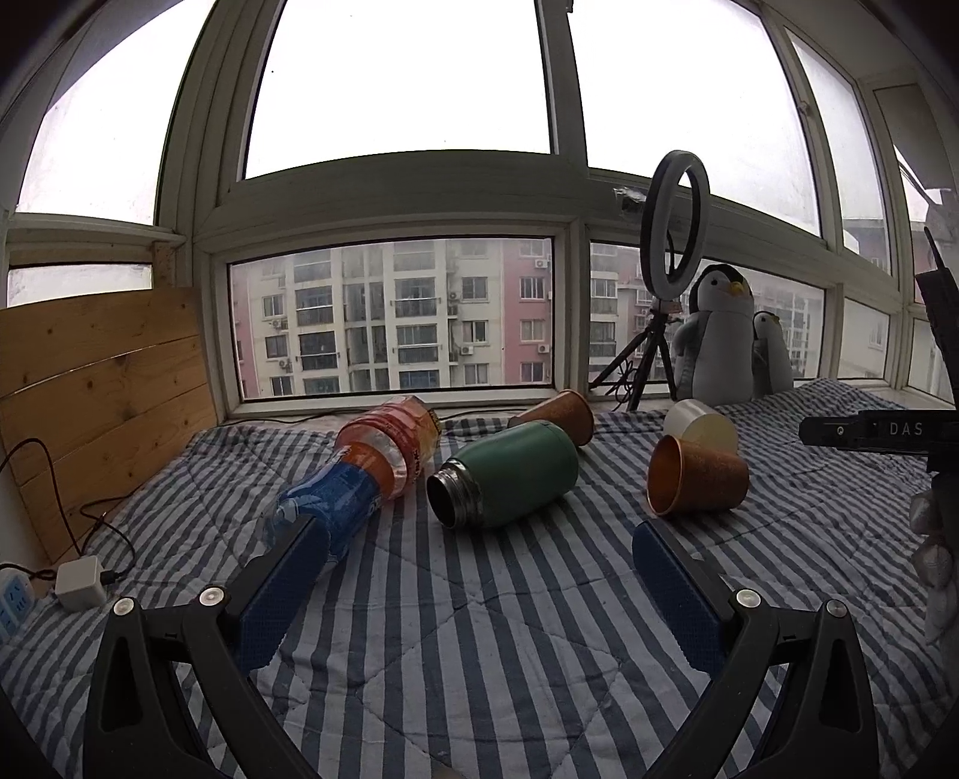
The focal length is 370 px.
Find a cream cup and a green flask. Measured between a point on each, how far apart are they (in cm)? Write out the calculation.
Cream cup: pixel (702, 423), depth: about 33.8 cm
Green flask: pixel (504, 474), depth: about 28.2 cm
Offset in the image plane: about 21.7 cm
Depth offset = 33.8 - 28.2 = 5.6 cm
Straight-line distance = sqrt(offset in the image plane^2 + depth offset^2) = sqrt(21.7^2 + 5.6^2) = 22.4 cm
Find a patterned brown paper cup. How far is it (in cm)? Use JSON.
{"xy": [699, 483], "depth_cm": 26.3}
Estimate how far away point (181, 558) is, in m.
0.216
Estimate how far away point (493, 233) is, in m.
0.599
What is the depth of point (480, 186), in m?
0.529
